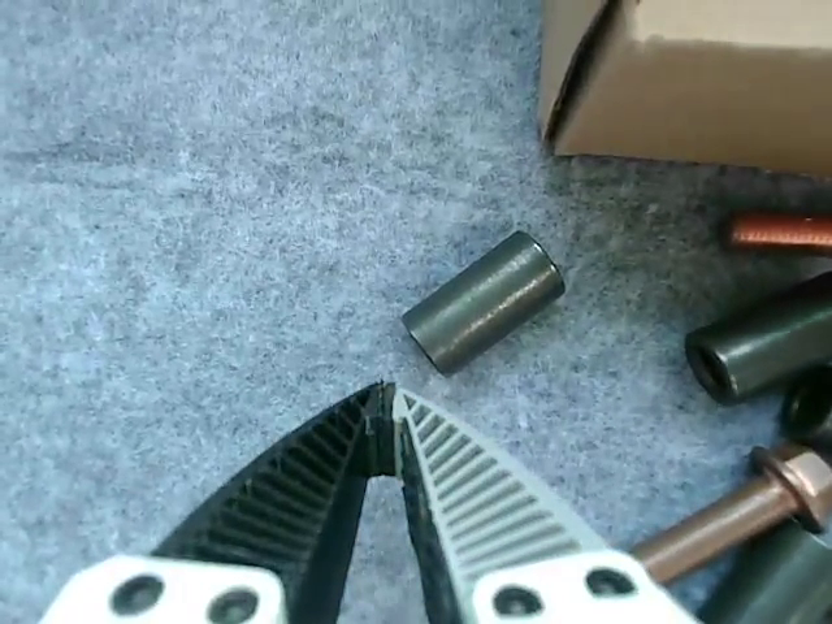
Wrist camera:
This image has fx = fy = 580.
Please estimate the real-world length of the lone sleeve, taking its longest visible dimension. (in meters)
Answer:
Based on the photo, the length of the lone sleeve is estimated at 0.033 metres.
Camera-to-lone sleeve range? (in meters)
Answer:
Seen from the camera, the lone sleeve lies at a depth of 0.124 metres.
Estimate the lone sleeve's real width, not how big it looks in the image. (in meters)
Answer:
A gripper closing on the lone sleeve needs an opening of about 0.017 metres.
